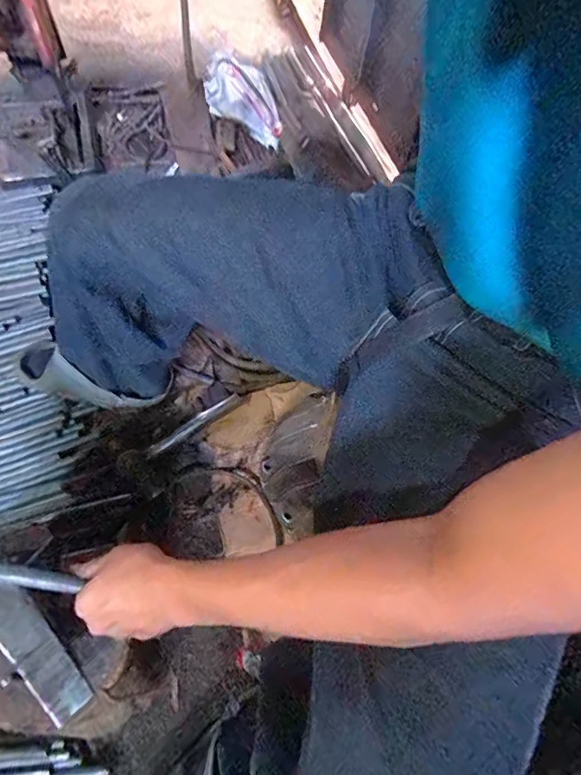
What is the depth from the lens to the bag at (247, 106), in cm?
139.6
